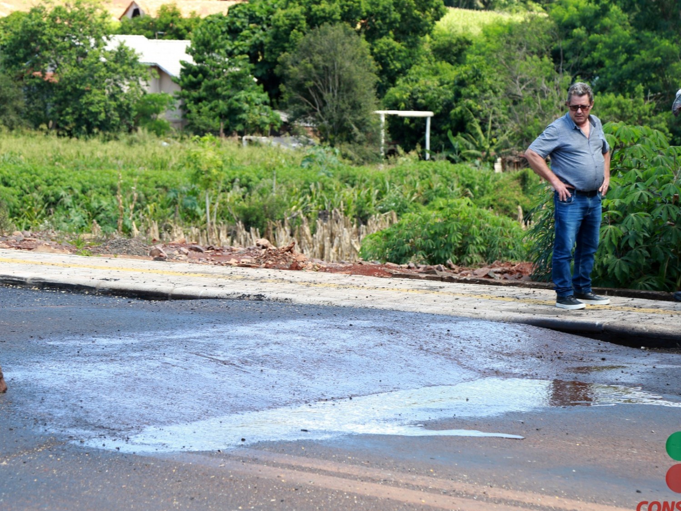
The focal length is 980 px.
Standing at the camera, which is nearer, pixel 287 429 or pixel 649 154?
pixel 287 429

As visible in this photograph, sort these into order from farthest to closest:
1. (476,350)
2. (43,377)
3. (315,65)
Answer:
(315,65)
(476,350)
(43,377)

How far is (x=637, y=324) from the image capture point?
7691mm

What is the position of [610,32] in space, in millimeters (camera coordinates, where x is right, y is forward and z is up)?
(11702, 42233, 9667)

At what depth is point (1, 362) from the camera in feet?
20.7

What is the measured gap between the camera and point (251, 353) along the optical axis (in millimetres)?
6707

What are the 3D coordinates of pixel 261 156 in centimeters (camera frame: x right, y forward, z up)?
(-270, 3368, 341)

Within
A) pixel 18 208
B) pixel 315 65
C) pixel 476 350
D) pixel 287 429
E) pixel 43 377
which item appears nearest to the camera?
pixel 287 429

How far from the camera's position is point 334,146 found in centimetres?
4410

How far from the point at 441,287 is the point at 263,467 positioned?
6209mm

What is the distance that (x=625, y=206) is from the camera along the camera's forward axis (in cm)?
993

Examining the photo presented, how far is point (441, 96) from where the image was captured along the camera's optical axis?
46.9 meters

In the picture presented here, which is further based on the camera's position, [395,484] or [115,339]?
[115,339]

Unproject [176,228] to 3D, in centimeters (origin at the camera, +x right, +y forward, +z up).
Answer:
(-305, 1820, 50)

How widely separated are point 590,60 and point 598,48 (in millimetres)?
3089

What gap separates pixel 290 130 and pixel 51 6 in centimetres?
1603

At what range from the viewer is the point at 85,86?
48744mm

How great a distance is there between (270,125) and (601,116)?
2304 centimetres

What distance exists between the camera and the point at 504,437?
477 centimetres

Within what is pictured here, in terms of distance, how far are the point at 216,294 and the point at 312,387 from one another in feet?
12.9

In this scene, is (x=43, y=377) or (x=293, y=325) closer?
(x=43, y=377)

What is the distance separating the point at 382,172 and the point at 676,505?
2462 centimetres

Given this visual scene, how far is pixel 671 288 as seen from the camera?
32.8 feet
